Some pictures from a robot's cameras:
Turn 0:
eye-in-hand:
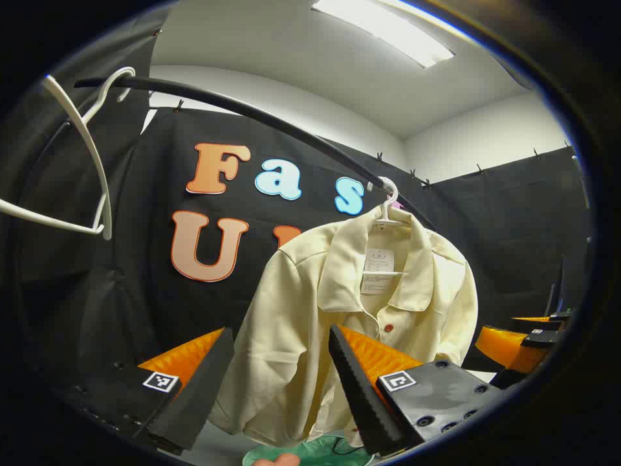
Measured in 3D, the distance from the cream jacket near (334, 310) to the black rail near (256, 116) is 12.2 inches.
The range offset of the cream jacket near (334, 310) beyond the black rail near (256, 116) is 3.7 inches.
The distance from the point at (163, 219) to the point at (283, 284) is 28.6 inches.
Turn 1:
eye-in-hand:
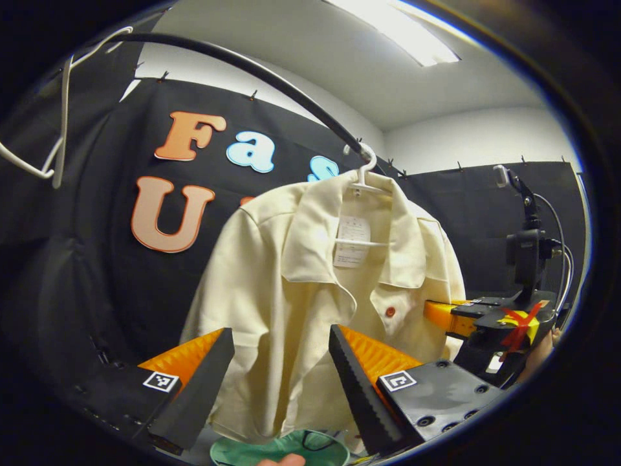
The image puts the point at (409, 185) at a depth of 59.3 inches.
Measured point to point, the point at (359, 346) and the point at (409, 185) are 66.0 inches apart.
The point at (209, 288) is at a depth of 9.4 inches.
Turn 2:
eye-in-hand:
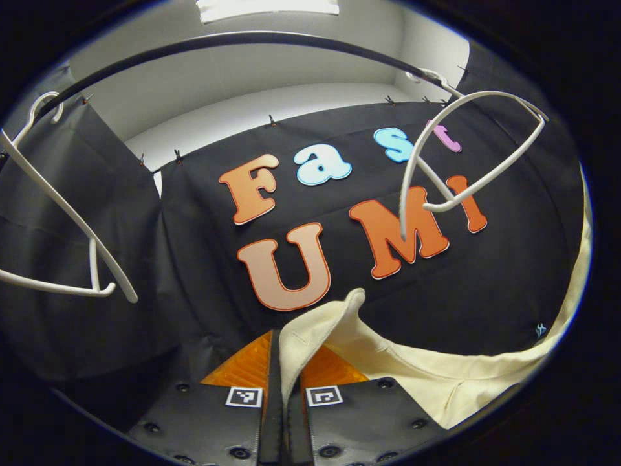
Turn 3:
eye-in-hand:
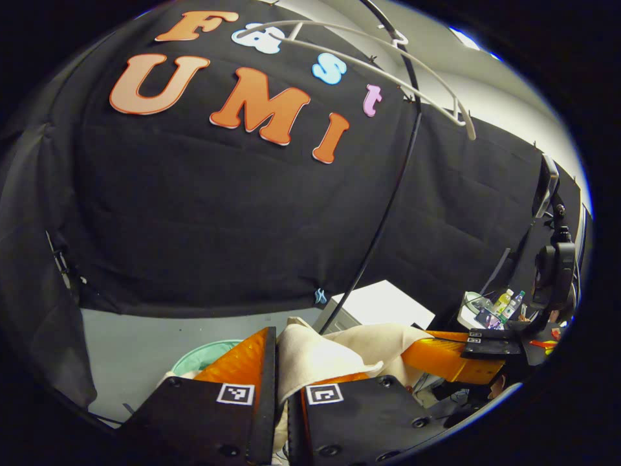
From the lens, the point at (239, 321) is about 38.9 inches away.
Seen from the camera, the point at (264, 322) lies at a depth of 41.4 inches.
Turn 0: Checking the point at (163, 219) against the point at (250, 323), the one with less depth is the point at (250, 323).
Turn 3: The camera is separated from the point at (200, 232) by 29.2 inches.
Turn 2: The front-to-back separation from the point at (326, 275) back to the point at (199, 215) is 4.6 inches.
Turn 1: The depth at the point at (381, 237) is 12.2 inches.
